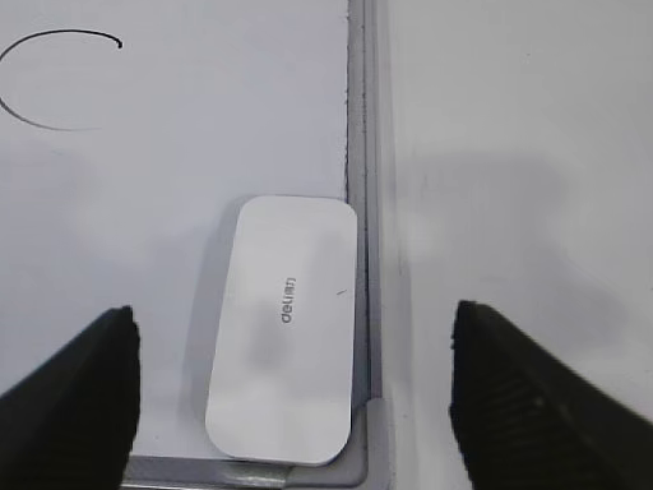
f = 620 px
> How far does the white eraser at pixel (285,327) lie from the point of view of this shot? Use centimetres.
Maybe 28.2 cm.
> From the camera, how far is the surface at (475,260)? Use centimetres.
The depth is 34.9 cm.
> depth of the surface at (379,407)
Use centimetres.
I'd estimate 28.9 cm.
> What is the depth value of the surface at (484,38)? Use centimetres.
The camera is 43.8 cm from the surface at (484,38).
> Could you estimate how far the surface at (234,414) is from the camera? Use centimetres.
26.6 cm.
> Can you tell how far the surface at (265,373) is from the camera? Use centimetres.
27.2 cm, roughly.
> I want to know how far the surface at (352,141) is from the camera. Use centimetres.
38.1 cm.
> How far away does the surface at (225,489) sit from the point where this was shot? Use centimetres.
Close to 27.1 cm.
